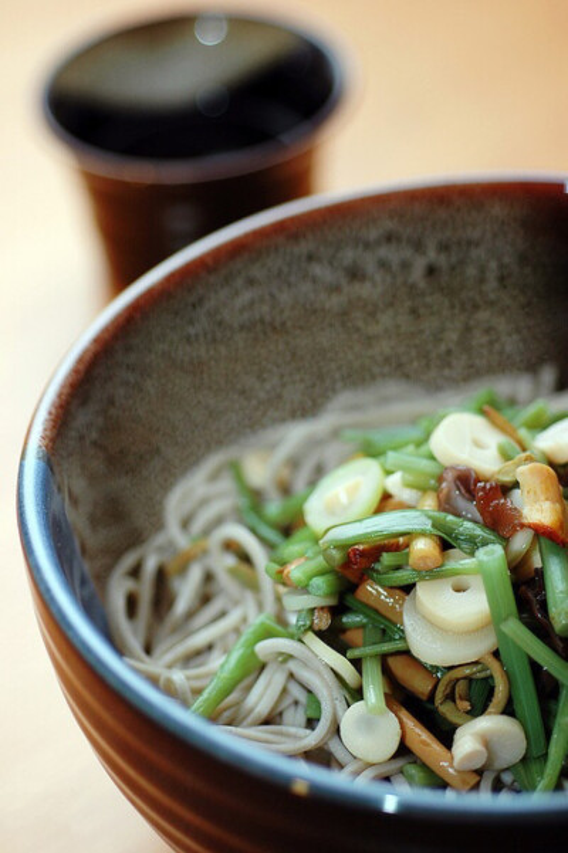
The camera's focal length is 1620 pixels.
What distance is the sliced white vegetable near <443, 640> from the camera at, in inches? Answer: 12.4
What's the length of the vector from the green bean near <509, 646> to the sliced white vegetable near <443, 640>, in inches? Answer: 0.5
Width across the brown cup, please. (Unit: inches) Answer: 3.3
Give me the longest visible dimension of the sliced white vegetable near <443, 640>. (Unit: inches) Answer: 0.7
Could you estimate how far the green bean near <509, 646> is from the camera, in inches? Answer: 12.2
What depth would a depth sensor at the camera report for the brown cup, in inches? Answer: 18.9
